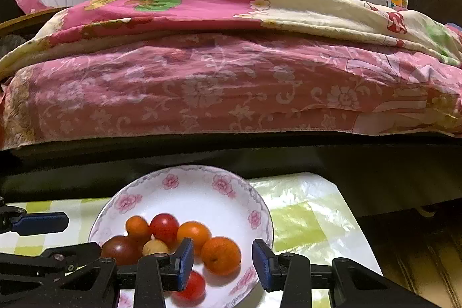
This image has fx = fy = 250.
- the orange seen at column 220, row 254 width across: 33 millimeters
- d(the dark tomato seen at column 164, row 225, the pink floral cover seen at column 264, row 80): 181 millimeters
